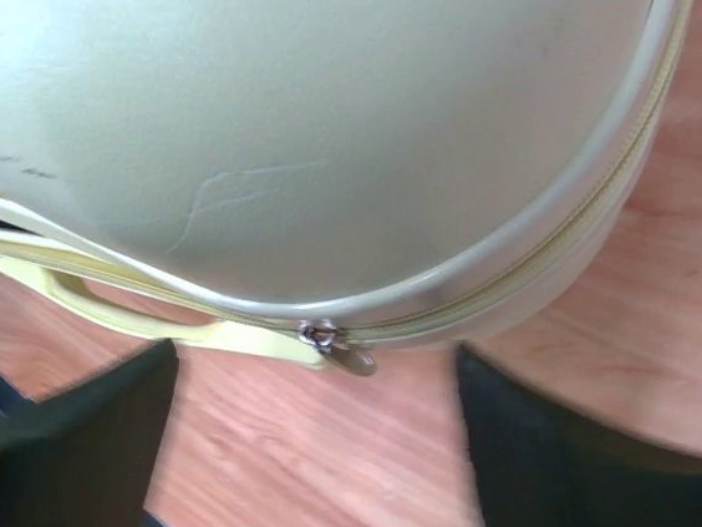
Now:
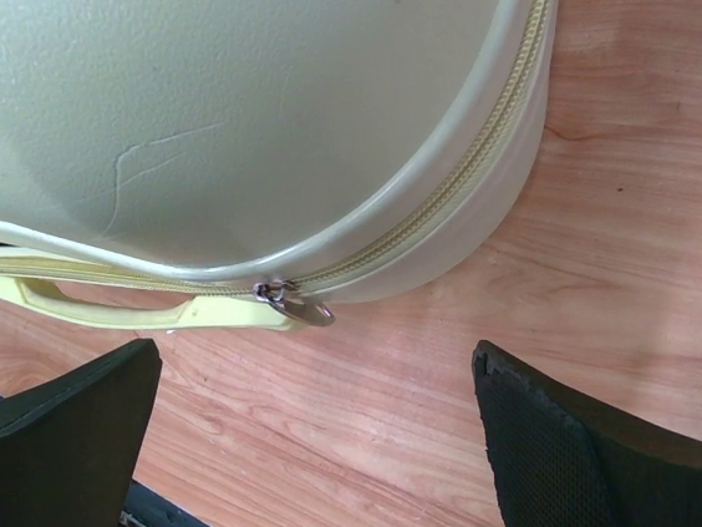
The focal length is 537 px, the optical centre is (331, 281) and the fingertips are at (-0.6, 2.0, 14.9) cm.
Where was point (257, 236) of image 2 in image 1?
[323, 279]
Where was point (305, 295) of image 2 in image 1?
[352, 342]
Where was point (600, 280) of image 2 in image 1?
[654, 364]
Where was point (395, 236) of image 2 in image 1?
[463, 299]
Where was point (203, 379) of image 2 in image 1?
[214, 398]
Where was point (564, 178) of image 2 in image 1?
[632, 253]
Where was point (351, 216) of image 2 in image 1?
[429, 273]
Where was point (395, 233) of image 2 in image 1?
[464, 297]
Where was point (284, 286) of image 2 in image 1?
[334, 331]
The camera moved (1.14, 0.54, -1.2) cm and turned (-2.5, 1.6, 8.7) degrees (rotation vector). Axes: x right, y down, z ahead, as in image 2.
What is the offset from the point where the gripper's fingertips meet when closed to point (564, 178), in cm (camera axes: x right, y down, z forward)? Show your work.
Same point in image 1: (632, 253)
Lens distortion: small
Without the rotation = (632, 253) rotated by (2.5, -1.6, -8.7) degrees = (605, 186)
Disparity in x = 605 - 564 = 41 px
Pixels from centre = 605 - 331 = 274 px
Depth = (focal length * move right - pixels from centre * move ahead) / disparity = (537 * 1.14 - 274 * (-1.2)) / 41 = (612.18 - (-328.8)) / 41 = 940.98 / 41 = 23.0 cm
Right of the camera = (x - centre x) * depth / focal length = (564 - 331) * 23.0 / 537 = 10.0 cm
Down from the camera = (y - centre y) * depth / focal length = (178 - 281) * 23.0 / 537 = -4.4 cm
From the fingertips = (right, down, depth) - fingertips = (10.0, -4.4, 23.0) - (-0.6, 2.0, 14.9) = (10.6, -6.4, 8.1) cm
If I closed now, would that point be between the fingertips? no
